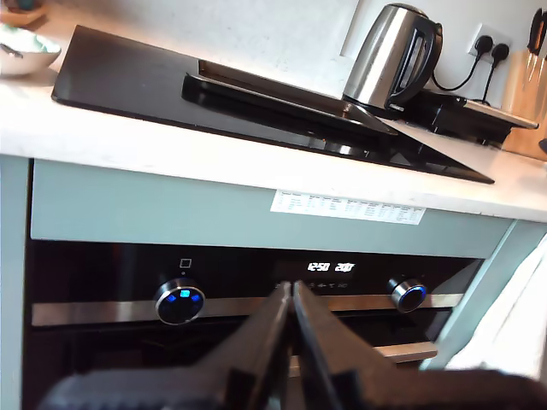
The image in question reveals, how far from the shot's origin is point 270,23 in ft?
3.432

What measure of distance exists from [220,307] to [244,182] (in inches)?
6.45

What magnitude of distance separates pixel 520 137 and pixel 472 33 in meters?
0.372

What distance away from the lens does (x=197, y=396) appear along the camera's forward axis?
0.174 feet

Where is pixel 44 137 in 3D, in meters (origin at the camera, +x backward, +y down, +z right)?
(-0.282, -0.055, -0.173)

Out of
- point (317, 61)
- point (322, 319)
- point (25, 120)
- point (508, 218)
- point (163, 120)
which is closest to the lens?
point (322, 319)

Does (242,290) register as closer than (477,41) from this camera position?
Yes

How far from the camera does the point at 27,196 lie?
305mm

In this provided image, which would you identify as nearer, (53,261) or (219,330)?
(53,261)

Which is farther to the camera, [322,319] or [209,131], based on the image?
[209,131]

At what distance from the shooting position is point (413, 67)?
1029 mm

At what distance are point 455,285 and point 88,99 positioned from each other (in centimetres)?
54.3

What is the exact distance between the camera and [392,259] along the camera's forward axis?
50.4cm

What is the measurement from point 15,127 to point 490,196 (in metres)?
0.514

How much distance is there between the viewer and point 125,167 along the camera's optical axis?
31.4cm

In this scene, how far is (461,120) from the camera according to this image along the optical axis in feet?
3.273

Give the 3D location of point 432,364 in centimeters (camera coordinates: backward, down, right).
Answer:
(-67.7, 26.4, 26.0)

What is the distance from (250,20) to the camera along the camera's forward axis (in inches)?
40.48

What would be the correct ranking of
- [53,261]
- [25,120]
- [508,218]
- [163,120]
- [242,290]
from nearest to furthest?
[25,120]
[53,261]
[163,120]
[242,290]
[508,218]

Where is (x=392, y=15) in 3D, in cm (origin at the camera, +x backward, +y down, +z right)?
(-100.7, -51.2, 28.3)

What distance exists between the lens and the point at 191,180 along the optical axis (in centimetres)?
34.5

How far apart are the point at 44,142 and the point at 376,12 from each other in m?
1.067

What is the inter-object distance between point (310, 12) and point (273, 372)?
3.722ft
